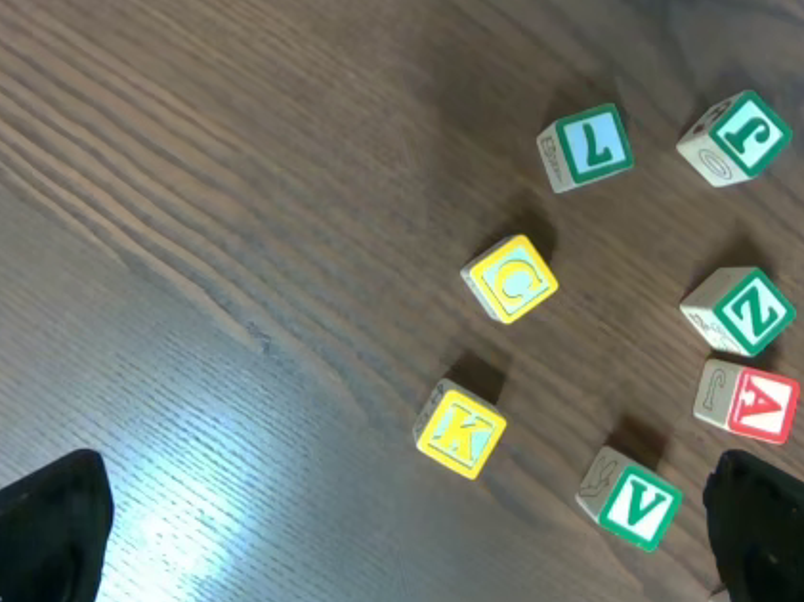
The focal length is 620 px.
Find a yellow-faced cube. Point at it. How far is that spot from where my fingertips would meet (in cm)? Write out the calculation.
Where the fingertips would meet: at (398, 488), depth ≈ 9.5 cm
Yellow-faced cube: at (507, 276), depth ≈ 27.3 cm
Ahead = object depth - fingertip depth = 27.3 - 9.5 = 17.8 cm
Right of the fingertips ≈ 4.6 cm
Down from the fingertips ≈ -3.1 cm
Distance = sqrt(ahead^2 + right^2 + down^2) = sqrt(17.8^2 + 4.6^2 + (-3.1)^2) = 18.6 cm
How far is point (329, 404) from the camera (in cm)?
29.7
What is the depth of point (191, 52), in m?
0.298
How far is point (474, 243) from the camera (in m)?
0.303
